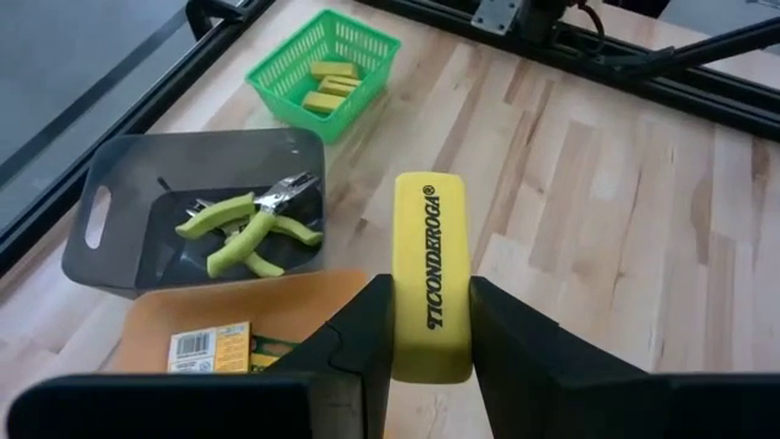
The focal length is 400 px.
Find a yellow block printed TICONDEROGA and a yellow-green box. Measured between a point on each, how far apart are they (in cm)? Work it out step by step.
Yellow block printed TICONDEROGA: at (429, 274), depth ≈ 10.0 cm
Yellow-green box: at (210, 348), depth ≈ 32.0 cm
Gap across the image ≈ 18.1 cm
Depth gap = 32.0 − 10.0 = 22.0 cm
Straight-line distance = √(gap across the image² + depth gap²) = √(18.1² + 22.0²) = 28.5 cm
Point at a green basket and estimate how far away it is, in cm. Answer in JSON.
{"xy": [280, 74], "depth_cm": 45.1}
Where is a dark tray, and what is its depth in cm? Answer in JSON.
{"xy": [116, 238], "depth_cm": 34.8}
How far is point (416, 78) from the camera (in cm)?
49.7
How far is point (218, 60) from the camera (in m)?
0.489
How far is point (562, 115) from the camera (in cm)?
48.2
